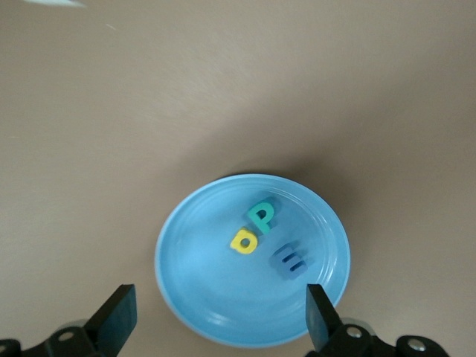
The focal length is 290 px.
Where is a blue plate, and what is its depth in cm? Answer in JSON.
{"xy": [236, 291], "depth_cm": 32.4}
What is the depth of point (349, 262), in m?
0.29
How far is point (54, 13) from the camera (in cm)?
26.0
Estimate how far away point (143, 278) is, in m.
0.33
